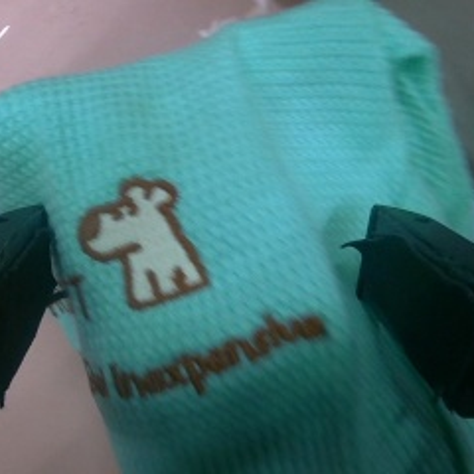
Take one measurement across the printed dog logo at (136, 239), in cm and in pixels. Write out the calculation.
True span ≈ 2.3 cm
Endpoints: (120, 194), (159, 304)
Apparent span = √((159 − 120)² + (304 − 194)²) = 117 px
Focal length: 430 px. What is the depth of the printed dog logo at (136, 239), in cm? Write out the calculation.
Depth = focal length × true span / apparent span = 430 × 2.3 / 117 = 8.5 cm
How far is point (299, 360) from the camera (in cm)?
7.8
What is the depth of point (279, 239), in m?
0.083
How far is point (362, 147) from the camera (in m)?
0.105
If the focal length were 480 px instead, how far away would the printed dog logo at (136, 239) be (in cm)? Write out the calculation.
Depth = focal length × true span / apparent span = 480 × 2.3 / 117 = 9.4 cm
